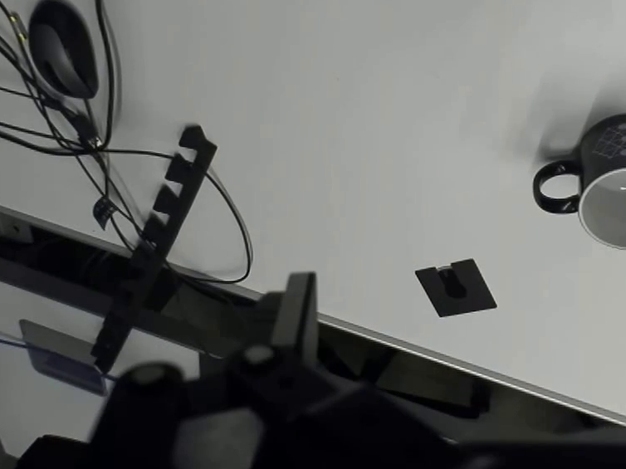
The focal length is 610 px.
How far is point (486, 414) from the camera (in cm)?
193.9
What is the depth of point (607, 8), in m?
0.52
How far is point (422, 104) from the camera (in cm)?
62.0
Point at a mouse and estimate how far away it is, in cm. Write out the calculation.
Location: (62, 48)
Edges: (33, 58), (91, 40)
Size in the image = sqrt((91 - 33)^2 + (58 - 40)^2) = 61 px
True size: about 6.8 cm
Depth = focal length * true size / size in the image = 610 * 6.8 / 61 = 68.0 cm
